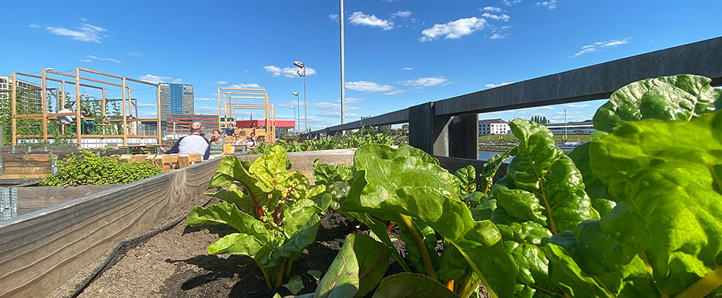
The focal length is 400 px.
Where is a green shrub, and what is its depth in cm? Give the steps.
Position in the image: (97, 171)
Endpoints: (40, 181), (162, 169)
Apparent span = sqrt((162 - 40)^2 + (181 - 169)^2) = 123 px
Real span: about 129.5 cm
Distance = focal length * real span / apparent span = 400 * 129.5 / 123 = 421.1 cm
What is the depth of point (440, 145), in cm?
356.1
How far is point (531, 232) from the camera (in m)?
1.51
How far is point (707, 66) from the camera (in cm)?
187.3
